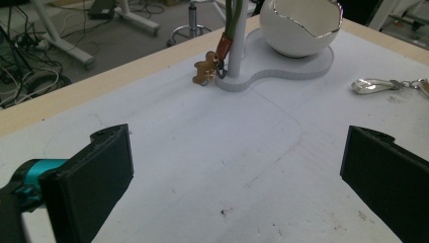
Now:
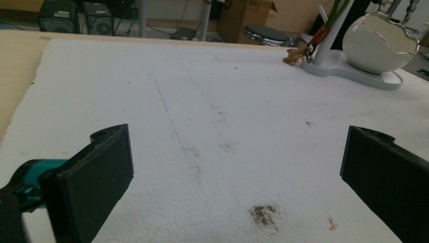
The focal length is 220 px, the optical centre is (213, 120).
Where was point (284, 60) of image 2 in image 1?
[194, 80]
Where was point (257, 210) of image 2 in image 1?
out of view
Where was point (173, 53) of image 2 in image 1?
[38, 143]
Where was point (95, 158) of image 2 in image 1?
on the gripper
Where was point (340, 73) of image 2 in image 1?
[263, 74]
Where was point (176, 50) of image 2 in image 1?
[43, 133]
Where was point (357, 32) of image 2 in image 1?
[270, 19]
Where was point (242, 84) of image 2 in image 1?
[137, 169]
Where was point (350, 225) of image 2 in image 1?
out of view
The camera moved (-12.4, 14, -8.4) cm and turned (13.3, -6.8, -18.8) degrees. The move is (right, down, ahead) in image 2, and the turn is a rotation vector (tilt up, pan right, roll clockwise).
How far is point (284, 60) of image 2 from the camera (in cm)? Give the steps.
In image 1: (194, 80)
Lens distortion: small
Corrected for the turn = (194, 80) rotated by (-13.3, 6.8, 18.8) degrees = (225, 131)
Disparity in y = 131 - 60 = 71 px
Pixels from centre = 131 - 120 = 11 px
Depth = (focal length * move down - pixels from centre * move ahead) / disparity = (220 * 14 - 11 * (-8.4)) / 71 = (3080 - (-92.4)) / 71 = 3172.4 / 71 = 44.7 cm
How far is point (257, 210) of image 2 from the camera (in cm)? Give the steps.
In image 1: out of view, so can't triangulate
Estimated depth ~ 16.6 cm
